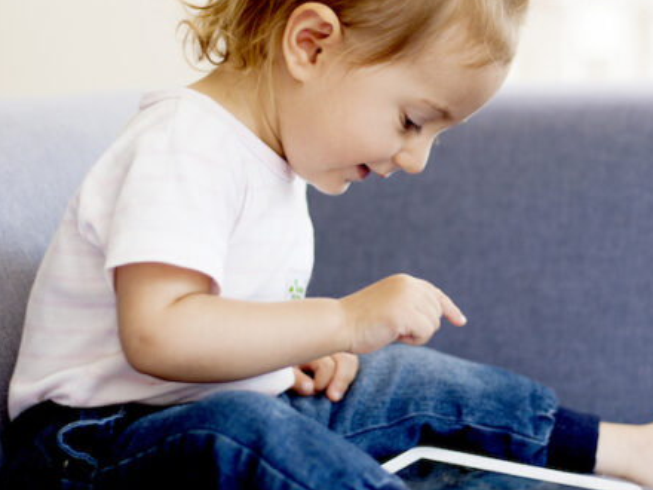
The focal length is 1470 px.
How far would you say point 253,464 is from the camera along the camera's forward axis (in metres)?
1.09

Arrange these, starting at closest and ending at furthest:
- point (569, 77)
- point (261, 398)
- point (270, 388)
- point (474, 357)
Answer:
point (261, 398) → point (270, 388) → point (474, 357) → point (569, 77)

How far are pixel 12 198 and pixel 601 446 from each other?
2.07ft

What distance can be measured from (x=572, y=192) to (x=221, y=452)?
0.63 m

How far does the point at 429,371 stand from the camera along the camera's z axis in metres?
1.46

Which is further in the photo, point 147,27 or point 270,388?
point 147,27

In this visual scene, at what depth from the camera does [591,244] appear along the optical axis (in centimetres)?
157

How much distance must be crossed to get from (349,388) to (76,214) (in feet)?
1.11

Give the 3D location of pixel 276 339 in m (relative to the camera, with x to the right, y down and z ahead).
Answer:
(-0.04, 0.07, 1.17)

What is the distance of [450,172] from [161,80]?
2.57 meters

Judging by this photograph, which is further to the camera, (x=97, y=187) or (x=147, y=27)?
(x=147, y=27)

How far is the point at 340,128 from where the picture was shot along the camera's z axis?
50.2 inches

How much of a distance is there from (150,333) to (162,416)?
0.23 feet

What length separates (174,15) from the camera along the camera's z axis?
4.01m

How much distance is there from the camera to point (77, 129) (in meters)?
1.61

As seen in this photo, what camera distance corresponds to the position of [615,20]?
3.72 meters

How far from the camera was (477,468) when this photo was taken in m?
1.36

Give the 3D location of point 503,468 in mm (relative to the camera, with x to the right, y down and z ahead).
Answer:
(164, 206, 1355)

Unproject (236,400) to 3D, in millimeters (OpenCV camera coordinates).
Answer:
(-68, 119, 1138)

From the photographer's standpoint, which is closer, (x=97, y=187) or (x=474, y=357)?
(x=97, y=187)

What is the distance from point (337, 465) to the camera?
109cm

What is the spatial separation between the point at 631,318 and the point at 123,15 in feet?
9.08

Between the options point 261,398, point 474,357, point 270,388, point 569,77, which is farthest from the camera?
point 569,77
